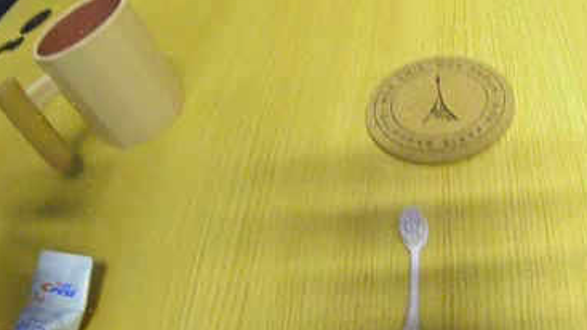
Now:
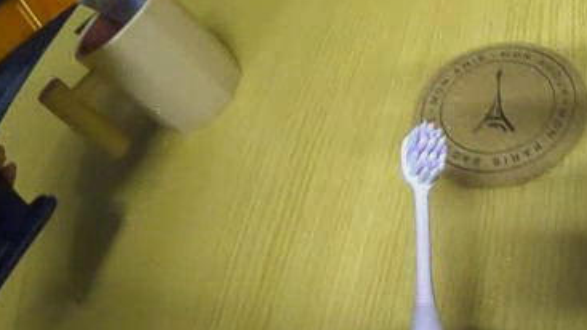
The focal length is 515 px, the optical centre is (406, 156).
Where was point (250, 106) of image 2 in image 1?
[202, 113]
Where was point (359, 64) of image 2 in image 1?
[306, 76]
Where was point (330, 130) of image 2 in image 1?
[287, 129]
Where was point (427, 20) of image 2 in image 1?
[365, 39]
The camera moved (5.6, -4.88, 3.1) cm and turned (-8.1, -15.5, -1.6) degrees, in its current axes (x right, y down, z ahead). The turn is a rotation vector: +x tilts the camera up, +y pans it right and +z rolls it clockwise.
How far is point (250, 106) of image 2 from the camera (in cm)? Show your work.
Match in image 1: (202, 113)
Lens distortion: too large to triangulate
Estimated depth ~ 32.6 cm
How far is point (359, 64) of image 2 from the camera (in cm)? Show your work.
Match in image 1: (306, 76)
Lens distortion: too large to triangulate
Estimated depth ~ 30.9 cm
